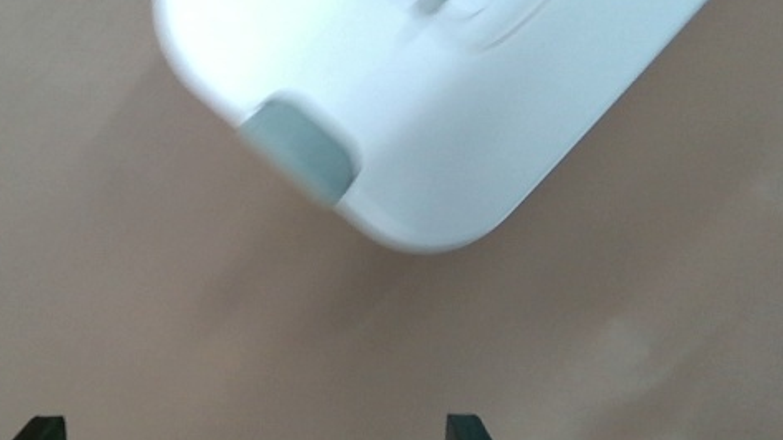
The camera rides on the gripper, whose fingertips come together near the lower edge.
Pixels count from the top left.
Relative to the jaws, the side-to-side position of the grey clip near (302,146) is 12 millimetres to the right.
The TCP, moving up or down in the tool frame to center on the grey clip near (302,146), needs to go 68 millimetres up.
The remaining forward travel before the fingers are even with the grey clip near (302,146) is 174 millimetres.
